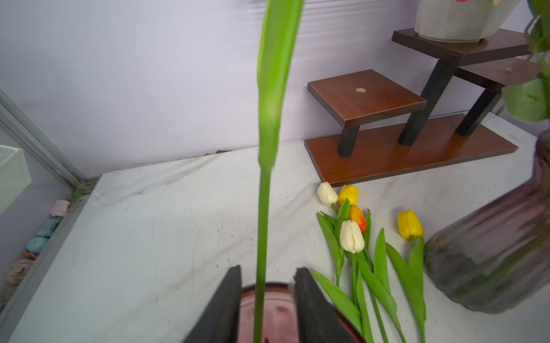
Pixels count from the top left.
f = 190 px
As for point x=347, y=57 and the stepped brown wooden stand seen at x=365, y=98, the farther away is point x=347, y=57.
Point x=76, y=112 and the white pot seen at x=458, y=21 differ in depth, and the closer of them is the white pot seen at x=458, y=21.
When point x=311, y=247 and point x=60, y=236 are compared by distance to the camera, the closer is point x=311, y=247.
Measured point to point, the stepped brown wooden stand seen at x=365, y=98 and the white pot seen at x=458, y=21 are 14.6 cm apart.
